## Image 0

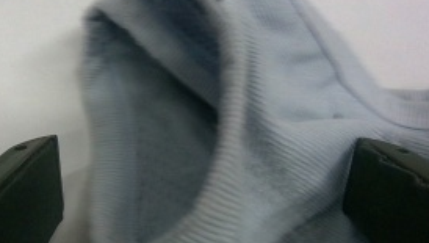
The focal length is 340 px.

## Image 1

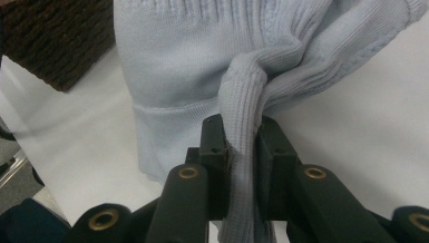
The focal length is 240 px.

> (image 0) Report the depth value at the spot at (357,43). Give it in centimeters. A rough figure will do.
17 centimeters
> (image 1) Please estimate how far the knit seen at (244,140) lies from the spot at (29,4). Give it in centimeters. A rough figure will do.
27 centimeters
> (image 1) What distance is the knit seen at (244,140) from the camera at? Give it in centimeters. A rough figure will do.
9 centimeters
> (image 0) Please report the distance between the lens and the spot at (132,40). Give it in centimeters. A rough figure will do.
11 centimeters
